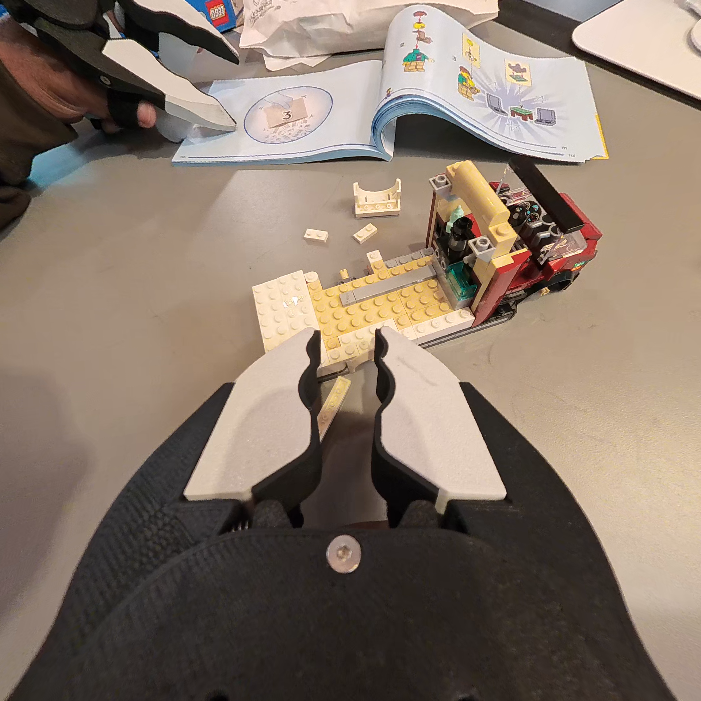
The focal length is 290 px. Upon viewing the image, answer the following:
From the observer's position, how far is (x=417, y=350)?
0.359 ft

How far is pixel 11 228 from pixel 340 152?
0.978ft

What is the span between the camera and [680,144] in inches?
8.27

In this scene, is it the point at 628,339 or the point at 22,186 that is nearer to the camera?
the point at 628,339

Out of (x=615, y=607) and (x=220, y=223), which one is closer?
(x=615, y=607)

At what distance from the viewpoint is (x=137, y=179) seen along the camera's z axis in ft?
0.88

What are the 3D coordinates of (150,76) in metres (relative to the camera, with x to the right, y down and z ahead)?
(-0.152, -0.209, 0.224)

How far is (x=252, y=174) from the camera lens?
0.827 ft

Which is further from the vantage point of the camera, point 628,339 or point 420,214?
point 420,214

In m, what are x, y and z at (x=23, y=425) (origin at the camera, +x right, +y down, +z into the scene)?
(-0.205, 0.047, 0.184)

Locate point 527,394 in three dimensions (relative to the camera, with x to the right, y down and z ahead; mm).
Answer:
(95, 24, 157)

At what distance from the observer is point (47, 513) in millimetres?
161

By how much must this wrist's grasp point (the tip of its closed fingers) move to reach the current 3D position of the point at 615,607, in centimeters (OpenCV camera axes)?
(4.3, 5.0, -9.7)

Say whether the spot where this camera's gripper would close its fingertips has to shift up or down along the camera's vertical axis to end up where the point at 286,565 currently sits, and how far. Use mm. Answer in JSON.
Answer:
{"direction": "down", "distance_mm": 44}

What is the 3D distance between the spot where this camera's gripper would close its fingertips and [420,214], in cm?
12.5

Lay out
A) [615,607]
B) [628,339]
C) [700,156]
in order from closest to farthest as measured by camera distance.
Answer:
[615,607] → [628,339] → [700,156]

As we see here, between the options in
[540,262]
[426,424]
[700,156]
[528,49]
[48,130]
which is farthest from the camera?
[528,49]

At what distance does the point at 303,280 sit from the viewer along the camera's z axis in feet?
0.57

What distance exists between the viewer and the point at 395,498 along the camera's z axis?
0.07 metres

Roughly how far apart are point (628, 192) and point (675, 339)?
0.11 m

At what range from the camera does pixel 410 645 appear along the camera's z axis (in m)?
0.04

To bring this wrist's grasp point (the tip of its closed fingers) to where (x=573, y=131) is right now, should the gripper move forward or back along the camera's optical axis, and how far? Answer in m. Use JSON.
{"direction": "forward", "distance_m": 0.079}

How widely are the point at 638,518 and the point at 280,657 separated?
169 mm

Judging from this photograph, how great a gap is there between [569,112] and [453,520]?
0.32 m

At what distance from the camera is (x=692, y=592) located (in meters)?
0.12

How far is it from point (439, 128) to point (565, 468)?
26.7 cm

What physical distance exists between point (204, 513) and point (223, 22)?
0.53 metres
